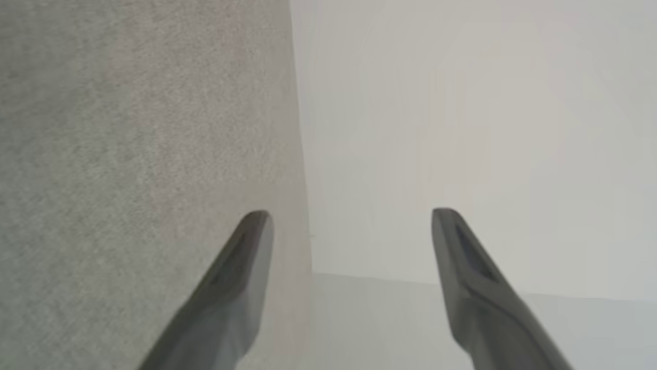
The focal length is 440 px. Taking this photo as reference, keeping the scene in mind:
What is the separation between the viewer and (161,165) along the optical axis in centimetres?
18.6

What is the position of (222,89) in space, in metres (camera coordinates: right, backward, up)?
(-0.056, -0.235, 0.051)

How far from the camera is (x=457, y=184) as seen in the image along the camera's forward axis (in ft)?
2.16

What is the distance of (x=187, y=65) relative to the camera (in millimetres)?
200

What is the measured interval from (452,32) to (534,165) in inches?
8.94

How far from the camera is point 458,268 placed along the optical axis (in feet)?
0.28

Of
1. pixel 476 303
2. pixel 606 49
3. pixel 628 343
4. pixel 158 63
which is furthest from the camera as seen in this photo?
pixel 628 343

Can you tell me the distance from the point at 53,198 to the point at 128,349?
0.07m

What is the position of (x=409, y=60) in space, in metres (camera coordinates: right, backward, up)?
(0.110, -0.586, 0.170)

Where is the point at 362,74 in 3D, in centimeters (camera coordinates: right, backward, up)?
(4.8, -60.9, 15.5)

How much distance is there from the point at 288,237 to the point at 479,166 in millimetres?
370

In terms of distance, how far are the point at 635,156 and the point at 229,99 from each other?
580 mm

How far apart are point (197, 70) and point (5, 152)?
0.340 feet

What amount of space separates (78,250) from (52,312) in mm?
20

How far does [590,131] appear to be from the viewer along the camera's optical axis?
1.871 ft

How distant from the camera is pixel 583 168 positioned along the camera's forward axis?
1.967 ft

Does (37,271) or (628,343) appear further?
(628,343)

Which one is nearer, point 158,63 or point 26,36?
point 26,36

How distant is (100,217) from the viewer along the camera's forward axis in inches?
6.09

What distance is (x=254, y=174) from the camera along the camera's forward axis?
289mm

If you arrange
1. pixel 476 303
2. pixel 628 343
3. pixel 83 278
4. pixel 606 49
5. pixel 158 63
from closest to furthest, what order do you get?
pixel 476 303, pixel 83 278, pixel 158 63, pixel 606 49, pixel 628 343

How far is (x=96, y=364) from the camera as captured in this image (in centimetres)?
15.8

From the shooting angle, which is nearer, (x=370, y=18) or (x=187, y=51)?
(x=187, y=51)
